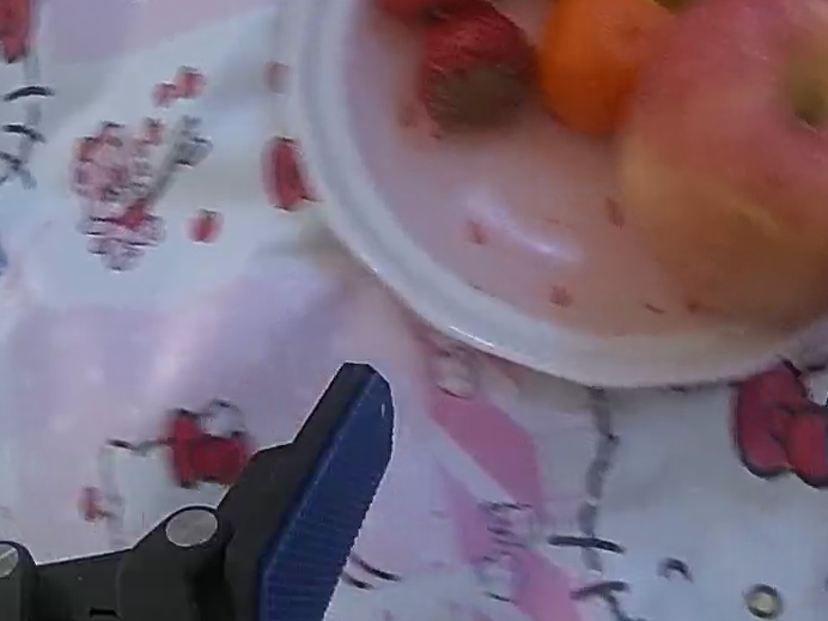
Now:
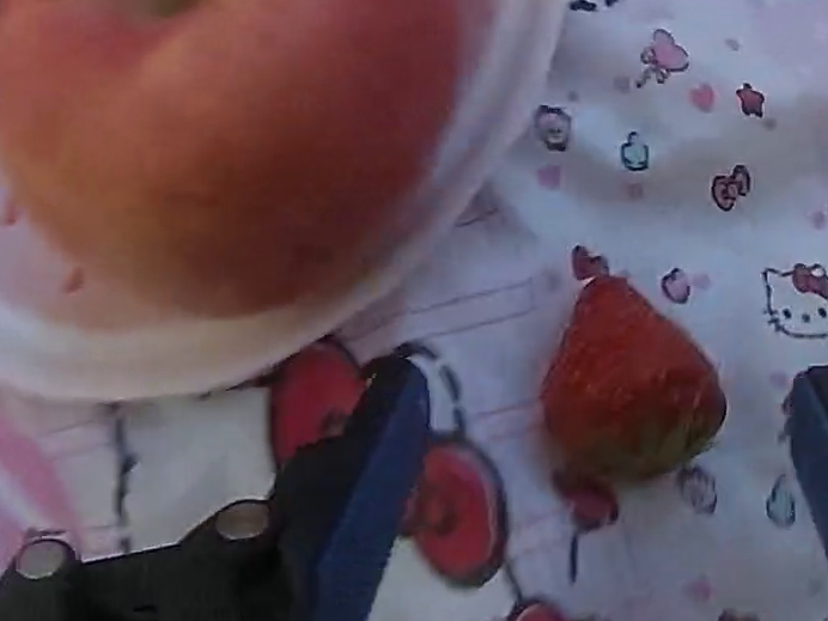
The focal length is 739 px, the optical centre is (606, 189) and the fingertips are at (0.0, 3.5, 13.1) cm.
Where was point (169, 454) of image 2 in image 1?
[644, 436]
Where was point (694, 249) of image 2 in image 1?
out of view
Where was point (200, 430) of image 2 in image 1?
[674, 418]
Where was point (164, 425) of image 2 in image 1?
[639, 413]
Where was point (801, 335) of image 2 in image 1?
out of view
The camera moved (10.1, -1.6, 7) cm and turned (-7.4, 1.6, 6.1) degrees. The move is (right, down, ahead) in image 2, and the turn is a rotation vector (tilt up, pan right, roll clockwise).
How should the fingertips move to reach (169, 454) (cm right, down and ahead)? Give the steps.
Same point in image 1: (644, 436)
Lens distortion: too large to triangulate
Depth by eye ≈ 12.5 cm
Right of the camera ≈ -9.0 cm
Down from the camera ≈ 5.4 cm
Offset = (right, down, depth) - fingertips = (-9.0, 5.4, 12.5) - (0.0, 3.5, 13.1) = (-9.0, 1.9, -0.6) cm
Between the fingers? no
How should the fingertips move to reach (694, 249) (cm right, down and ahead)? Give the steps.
Same point in image 1: out of view, so can't triangulate
Depth by eye ≈ 15.4 cm
Right of the camera = (x - centre x) × depth / focal length = (694 - 606) × 15.4 / 739 = 1.8 cm
Down from the camera = (y - centre y) × depth / focal length = (249 - 189) × 15.4 / 739 = 1.3 cm
Offset = (right, down, depth) - fingertips = (1.8, 1.3, 15.4) - (0.0, 3.5, 13.1) = (1.8, -2.2, 2.3) cm
Between the fingers? no
